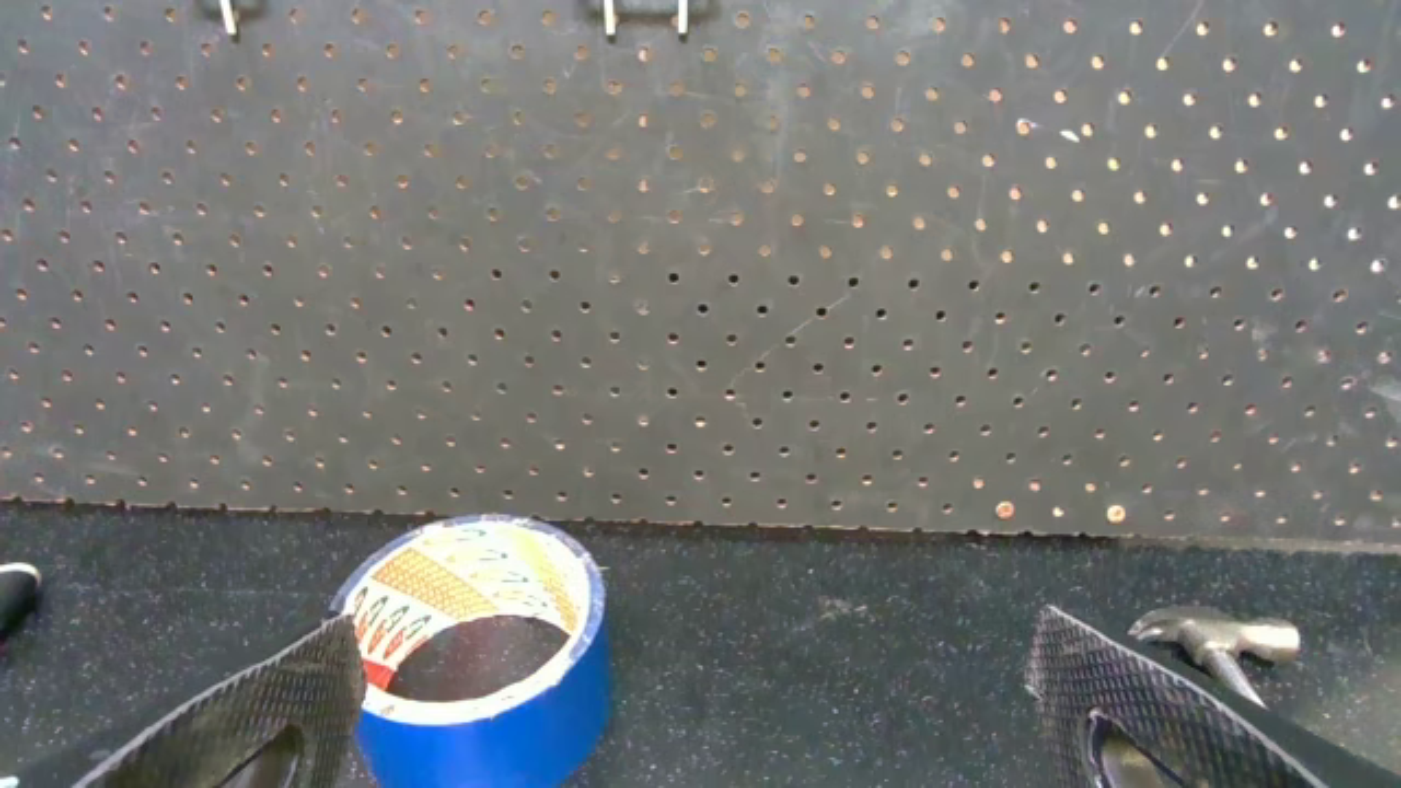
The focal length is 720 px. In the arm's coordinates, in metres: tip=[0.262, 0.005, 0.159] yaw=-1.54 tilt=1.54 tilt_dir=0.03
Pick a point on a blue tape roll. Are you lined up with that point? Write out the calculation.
Blue tape roll: at (471, 644)
Where the gripper would land if lowered straight down: below the picture
Offset right in the picture ≈ -0.089 m
Offset up in the picture ≈ 0.123 m
Picture right, in the arm's axes = (cos(yaw), sin(yaw)) = (cos(-1.54), sin(-1.54)) = (0.031, -1.000)
Picture up, in the arm's axes = (-sin(yaw), cos(yaw)) = (1.000, 0.031)
Move = offset right × picture right + offset up × picture up = -0.089 × (0.031, -1.000) + 0.123 × (1.000, 0.031) = (0.120, 0.093) m
Target = tip + move = (0.262, 0.005) + (0.120, 0.093) = (0.382, 0.098) m
Distance to move = √(0.120² + 0.093²) = 0.152 m
Lined up (within 0.02 m)? 0.152 ≥ 0.02, so no
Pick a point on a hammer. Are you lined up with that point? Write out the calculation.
Hammer: at (1216, 638)
Where the gripper would land if lowered straight down: below the picture
Offset right in the picture ≈ 0.189 m
Offset up in the picture ≈ 0.113 m
Picture right, in the arm's axes = (cos(yaw), sin(yaw)) = (cos(-1.54), sin(-1.54)) = (0.031, -1.000)
Picture up, in the arm's axes = (-sin(yaw), cos(yaw)) = (1.000, 0.031)
Move = offset right × picture right + offset up × picture up = 0.189 × (0.031, -1.000) + 0.113 × (1.000, 0.031) = (0.119, -0.185) m
Target = tip + move = (0.262, 0.005) + (0.119, -0.185) = (0.381, -0.180) m
Distance to move = √(0.119² + (-0.185)²) = 0.220 m
Lined up (within 0.02 m)? 0.220 ≥ 0.02, so no
